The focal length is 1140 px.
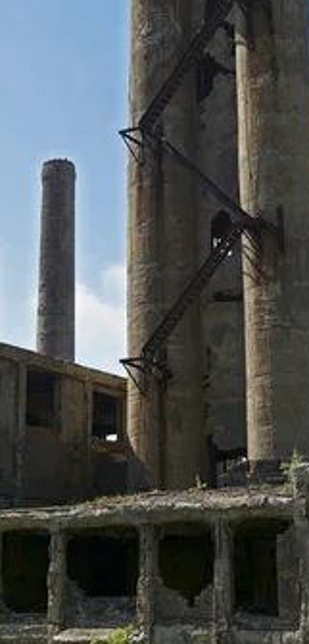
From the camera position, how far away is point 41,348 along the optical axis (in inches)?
1643

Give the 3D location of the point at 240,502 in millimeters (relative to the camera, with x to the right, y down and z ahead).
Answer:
(1492, 3106, 20070)

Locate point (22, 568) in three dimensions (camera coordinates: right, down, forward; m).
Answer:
(-2.85, 5.25, 24.95)

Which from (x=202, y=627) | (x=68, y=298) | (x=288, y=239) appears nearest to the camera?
(x=202, y=627)

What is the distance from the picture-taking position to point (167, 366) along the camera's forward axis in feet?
97.4

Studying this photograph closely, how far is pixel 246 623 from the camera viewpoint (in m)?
20.1

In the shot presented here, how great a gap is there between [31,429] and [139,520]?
648 centimetres

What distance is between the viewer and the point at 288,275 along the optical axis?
87.1 ft

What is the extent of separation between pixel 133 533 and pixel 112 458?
735 cm

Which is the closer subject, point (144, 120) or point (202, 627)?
point (202, 627)

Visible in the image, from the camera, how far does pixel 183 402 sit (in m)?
29.5

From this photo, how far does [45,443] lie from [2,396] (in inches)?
76.6

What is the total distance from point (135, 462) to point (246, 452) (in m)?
2.82

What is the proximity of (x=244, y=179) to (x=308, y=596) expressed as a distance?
11860 mm

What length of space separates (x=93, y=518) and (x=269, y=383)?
239 inches

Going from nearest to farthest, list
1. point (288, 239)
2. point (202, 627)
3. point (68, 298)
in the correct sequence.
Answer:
1. point (202, 627)
2. point (288, 239)
3. point (68, 298)

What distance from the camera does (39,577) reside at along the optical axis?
25312 mm

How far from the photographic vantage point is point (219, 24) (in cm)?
2965

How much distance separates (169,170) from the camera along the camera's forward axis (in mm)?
30727

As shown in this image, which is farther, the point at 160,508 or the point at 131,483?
the point at 131,483

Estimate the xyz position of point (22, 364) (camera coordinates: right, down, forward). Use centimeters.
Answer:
(-309, 98, 2673)

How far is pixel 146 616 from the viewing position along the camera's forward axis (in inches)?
828
